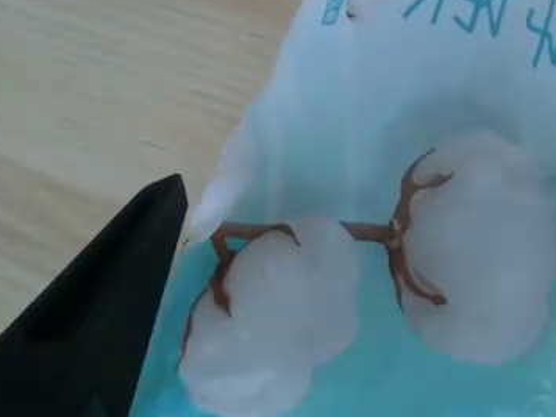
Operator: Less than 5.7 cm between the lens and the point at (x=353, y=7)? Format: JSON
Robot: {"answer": false}
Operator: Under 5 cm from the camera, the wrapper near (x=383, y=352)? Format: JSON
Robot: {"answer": false}
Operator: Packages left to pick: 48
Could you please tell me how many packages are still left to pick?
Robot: 48 packages
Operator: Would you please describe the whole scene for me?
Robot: A plastic package printed with white cotton bolls on brown stems against a light blue-green background lies on a pale wood-grain surface. A dark, pointed gripper finger reaches in from the lower left, close to the edge of the package. Some teal lettering can be seen near the top right, appearing upside down.
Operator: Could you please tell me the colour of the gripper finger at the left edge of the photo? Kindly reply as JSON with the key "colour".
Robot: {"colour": "black"}
